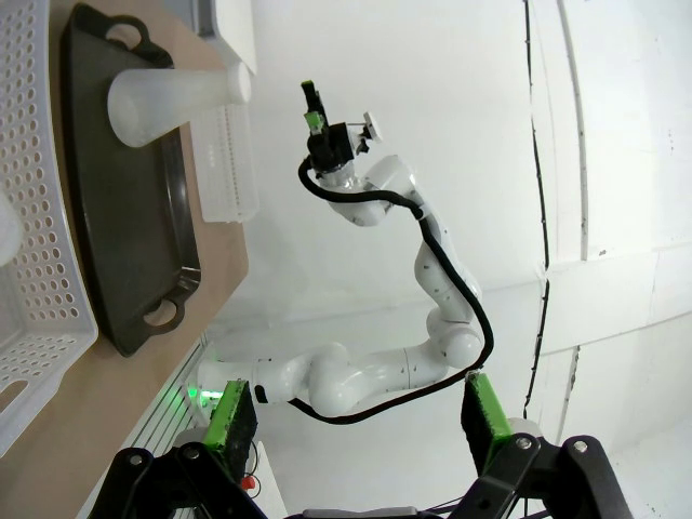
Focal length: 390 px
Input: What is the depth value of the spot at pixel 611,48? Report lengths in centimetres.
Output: 134.5 cm
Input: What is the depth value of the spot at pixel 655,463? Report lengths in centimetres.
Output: 195.2 cm
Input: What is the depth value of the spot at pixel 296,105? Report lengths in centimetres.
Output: 148.4 cm
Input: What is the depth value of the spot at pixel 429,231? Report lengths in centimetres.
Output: 77.6 cm
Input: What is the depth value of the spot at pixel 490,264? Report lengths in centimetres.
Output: 165.2 cm
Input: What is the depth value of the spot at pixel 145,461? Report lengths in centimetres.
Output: 8.9 cm
